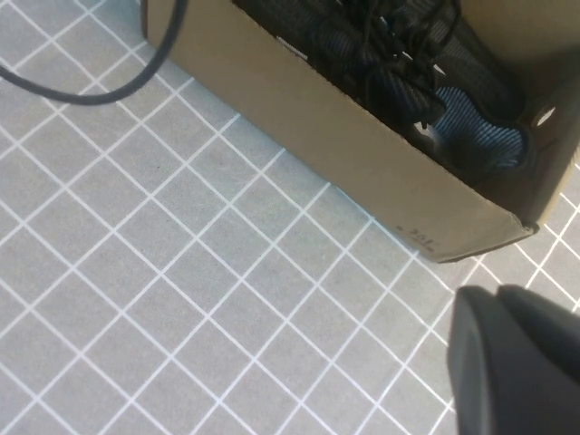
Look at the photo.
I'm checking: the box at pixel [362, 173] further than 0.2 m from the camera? yes
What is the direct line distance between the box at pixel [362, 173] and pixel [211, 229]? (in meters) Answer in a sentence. It's about 0.127 m.
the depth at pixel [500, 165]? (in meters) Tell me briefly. 0.424 m, roughly.
